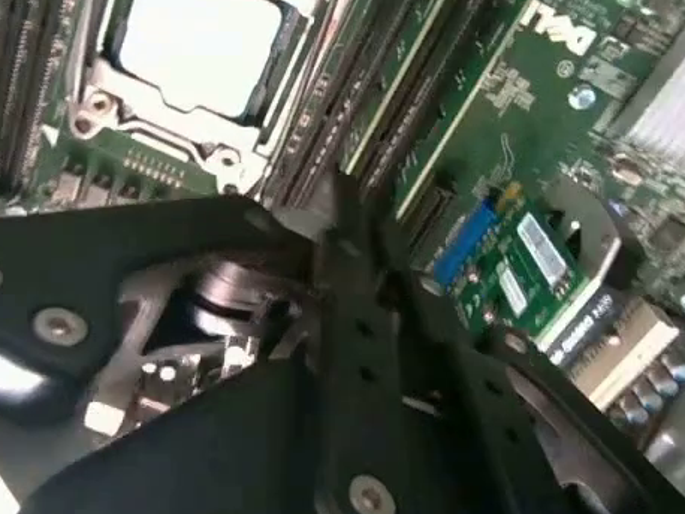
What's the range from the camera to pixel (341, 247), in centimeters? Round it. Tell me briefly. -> Roughly 12 centimetres.
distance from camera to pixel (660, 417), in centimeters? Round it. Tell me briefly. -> Close to 27 centimetres.
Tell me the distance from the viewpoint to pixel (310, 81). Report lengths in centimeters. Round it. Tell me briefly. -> Depth: 19 centimetres.
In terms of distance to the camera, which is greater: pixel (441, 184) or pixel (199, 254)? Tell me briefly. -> Pixel (441, 184), I'd say.
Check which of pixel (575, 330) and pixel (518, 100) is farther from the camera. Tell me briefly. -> Pixel (518, 100).
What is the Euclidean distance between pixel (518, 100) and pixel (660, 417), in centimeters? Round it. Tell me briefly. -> Close to 16 centimetres.
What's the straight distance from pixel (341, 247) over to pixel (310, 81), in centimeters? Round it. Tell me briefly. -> 9 centimetres or so.
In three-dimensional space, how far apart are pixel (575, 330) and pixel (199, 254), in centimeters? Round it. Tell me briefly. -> Roughly 11 centimetres in a straight line.
